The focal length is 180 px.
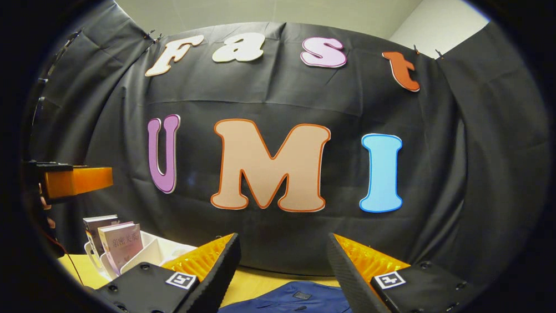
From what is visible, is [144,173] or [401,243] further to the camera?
[144,173]

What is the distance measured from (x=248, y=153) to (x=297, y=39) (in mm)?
586

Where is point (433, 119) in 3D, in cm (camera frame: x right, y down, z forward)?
(61.7, -17.6, 49.4)

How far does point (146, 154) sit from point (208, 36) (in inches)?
26.21

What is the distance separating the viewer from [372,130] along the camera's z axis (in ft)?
1.703

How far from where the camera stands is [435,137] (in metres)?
0.483

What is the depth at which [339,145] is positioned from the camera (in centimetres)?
52.2

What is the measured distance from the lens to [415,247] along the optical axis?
455mm

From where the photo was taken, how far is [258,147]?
54.0 centimetres

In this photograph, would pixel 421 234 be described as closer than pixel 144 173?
Yes

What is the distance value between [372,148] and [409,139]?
0.168m

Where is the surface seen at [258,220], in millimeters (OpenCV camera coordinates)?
(-66, 235, 540)

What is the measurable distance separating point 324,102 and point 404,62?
0.496 metres

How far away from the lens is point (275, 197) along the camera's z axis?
0.532 m

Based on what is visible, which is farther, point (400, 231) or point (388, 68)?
point (388, 68)

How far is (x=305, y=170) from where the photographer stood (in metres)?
0.520

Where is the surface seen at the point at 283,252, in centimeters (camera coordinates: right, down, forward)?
(1.4, 37.4, 53.1)

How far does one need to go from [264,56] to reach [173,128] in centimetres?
45.2

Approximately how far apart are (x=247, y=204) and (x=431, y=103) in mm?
852

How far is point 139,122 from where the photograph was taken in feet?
1.840

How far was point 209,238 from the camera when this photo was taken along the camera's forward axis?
55.8 cm
